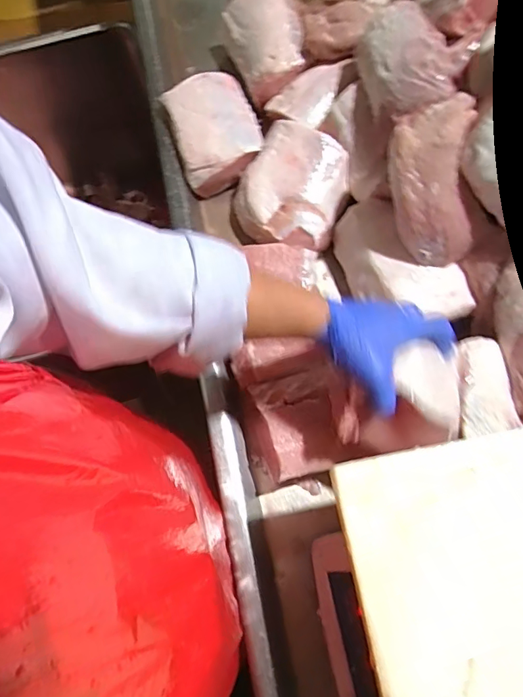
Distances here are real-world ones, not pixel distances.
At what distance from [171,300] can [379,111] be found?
419 millimetres

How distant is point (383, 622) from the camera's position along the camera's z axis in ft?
1.169

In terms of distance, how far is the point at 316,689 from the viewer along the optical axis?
0.507 metres

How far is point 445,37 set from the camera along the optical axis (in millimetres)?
613

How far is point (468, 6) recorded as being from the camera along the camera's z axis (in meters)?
0.598

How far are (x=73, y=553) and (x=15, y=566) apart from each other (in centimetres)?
3.0

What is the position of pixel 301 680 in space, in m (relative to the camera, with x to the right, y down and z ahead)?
(0.044, 0.360, 0.514)

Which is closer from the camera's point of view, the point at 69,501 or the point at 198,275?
the point at 69,501

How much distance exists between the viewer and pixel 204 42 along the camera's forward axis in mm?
812

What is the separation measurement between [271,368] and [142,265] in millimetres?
248

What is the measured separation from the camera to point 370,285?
59.9 centimetres

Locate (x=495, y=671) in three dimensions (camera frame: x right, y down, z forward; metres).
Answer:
(0.170, 0.235, 0.345)

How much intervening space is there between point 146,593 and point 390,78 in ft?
1.983

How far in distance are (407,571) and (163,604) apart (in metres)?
0.198

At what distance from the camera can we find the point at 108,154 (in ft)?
4.611

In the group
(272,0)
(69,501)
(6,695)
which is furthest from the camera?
(272,0)

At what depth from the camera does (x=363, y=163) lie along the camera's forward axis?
637 millimetres

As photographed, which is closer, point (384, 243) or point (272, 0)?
point (384, 243)

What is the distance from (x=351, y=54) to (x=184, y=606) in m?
0.716

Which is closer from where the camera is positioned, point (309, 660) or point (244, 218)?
point (309, 660)

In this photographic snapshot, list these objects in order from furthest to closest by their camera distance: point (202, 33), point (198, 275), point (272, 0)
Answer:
point (202, 33)
point (272, 0)
point (198, 275)

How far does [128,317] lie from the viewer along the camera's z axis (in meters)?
0.333

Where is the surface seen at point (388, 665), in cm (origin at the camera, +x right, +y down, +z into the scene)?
(9.3, 23.2, 34.8)
